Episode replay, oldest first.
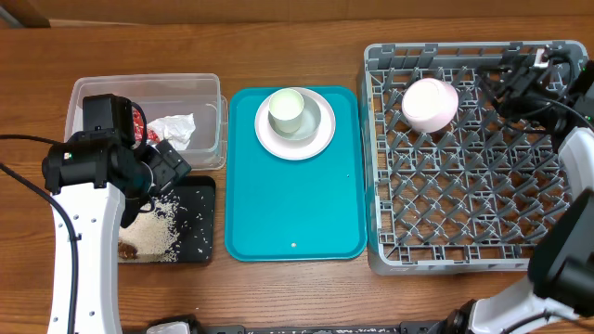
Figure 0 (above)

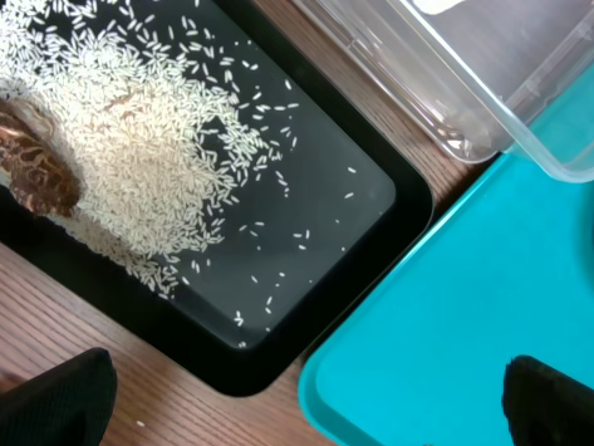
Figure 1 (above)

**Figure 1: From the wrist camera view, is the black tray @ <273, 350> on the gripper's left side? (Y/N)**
Y.

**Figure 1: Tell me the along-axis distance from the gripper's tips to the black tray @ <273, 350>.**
15.2 centimeters.

